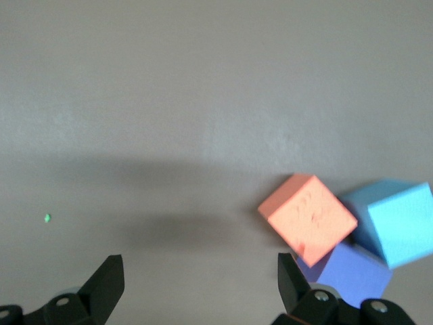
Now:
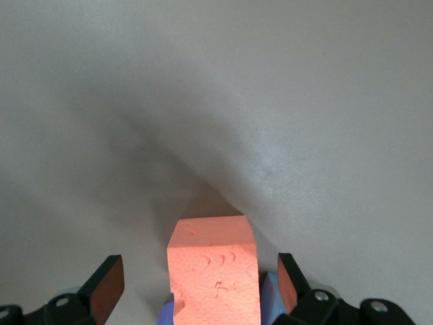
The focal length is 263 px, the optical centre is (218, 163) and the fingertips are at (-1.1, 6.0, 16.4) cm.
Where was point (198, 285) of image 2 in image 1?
[302, 228]
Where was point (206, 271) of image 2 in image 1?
[300, 216]
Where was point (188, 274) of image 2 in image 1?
[291, 226]
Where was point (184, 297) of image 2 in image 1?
[300, 242]
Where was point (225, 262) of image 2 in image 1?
[306, 202]
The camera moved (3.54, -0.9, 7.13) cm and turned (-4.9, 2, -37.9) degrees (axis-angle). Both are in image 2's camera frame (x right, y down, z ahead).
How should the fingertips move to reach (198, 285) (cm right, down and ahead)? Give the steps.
In image 1: (302, 228)
Lens distortion: small
Corrected for the turn = (302, 228) rotated by (4.9, -2, 37.9) degrees = (242, 239)
Shift in y = 239 − 285 = -46 px
Pixels from centre = 239 − 163 = 76 px
Depth = (focal length × move down − pixels from centre × move ahead) ÷ shift = (263 × (-0.9) − 76 × 7.13) ÷ (-46) = (-236.7 − 541.88) ÷ (-46) = -778.58 ÷ (-46) = 16.9 cm
Right of the camera = (x − centre x) × depth ÷ focal length = (198 − 218) × 16.9 ÷ 263 = -1.3 cm
Down from the camera = (y − centre y) × depth ÷ focal length = (285 − 163) × 16.9 ÷ 263 = 7.8 cm
From the fingertips = (right, down, depth) − fingertips = (-1.3, 7.8, 16.9) − (-1.1, 6.0, 16.4) = (-0.2, 1.8, 0.5) cm
Between the fingers? no
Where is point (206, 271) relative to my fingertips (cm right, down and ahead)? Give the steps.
In image 1: (300, 216)
Lens distortion: small
Corrected for the turn = (300, 216) rotated by (4.9, -2, 37.9) degrees = (248, 229)
Shift in x = 248 − 206 = 42 px
Pixels from centre = 248 − 218 = 30 px
Depth = (focal length × move right − pixels from centre × move ahead) ÷ shift = (263 × 3.54 − 30 × 7.13) ÷ 42 = (931.02 − 213.9) ÷ 42 = 717.12 ÷ 42 = 17.1 cm
Right of the camera = (x − centre x) × depth ÷ focal length = (206 − 218) × 17.1 ÷ 263 = -0.8 cm
Down from the camera = (y − centre y) × depth ÷ focal length = (271 − 163) × 17.1 ÷ 263 = 7.0 cm
From the fingertips = (right, down, depth) − fingertips = (-0.8, 7.0, 17.1) − (-1.1, 6.0, 16.4) = (0.3, 1.0, 0.7) cm
Between the fingers? maybe
